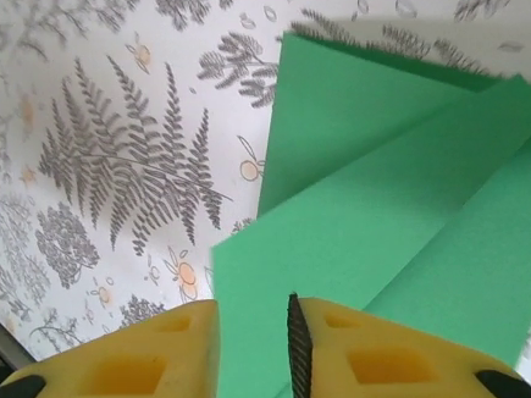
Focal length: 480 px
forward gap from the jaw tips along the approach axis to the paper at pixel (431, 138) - 34 mm
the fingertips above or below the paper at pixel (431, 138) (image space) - below
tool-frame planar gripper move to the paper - 42 mm to the right, 23 mm up
